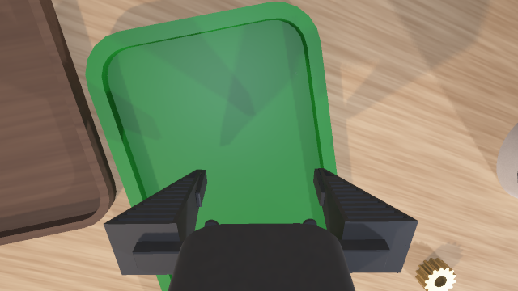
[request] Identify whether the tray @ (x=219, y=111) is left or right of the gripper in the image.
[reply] left
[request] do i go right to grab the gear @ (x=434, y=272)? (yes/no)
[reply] yes
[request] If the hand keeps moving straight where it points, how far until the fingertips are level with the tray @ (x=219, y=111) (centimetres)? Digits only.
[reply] 2.2
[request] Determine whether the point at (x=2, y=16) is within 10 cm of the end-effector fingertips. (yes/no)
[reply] no
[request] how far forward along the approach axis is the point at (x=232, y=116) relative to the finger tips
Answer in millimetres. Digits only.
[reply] 23
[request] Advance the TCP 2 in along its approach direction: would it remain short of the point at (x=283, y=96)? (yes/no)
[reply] no
